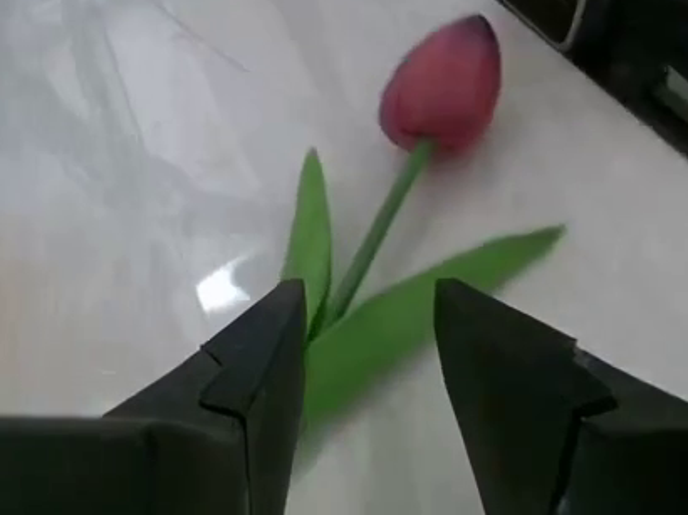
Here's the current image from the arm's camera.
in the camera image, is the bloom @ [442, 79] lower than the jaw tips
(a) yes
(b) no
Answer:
(b)
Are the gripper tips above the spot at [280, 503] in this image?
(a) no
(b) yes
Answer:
(b)
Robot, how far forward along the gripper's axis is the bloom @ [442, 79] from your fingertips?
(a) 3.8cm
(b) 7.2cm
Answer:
(b)
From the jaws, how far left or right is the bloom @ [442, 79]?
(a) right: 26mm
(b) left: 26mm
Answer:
(a)
